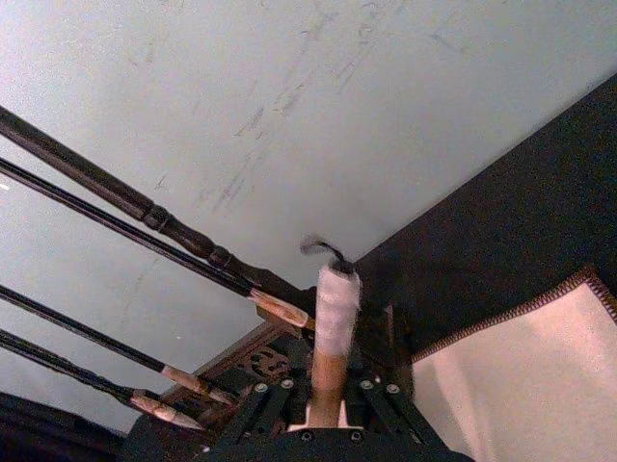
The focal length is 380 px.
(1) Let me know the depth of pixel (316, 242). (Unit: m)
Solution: Close to 0.418 m.
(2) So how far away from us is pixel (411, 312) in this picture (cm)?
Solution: The depth is 30.7 cm.
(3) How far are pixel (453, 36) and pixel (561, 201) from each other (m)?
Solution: 0.138 m or so.
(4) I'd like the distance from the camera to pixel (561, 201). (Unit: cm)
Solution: 24.6 cm, roughly.
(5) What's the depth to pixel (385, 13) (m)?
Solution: Looks like 0.267 m.
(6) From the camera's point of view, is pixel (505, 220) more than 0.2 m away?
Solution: Yes.
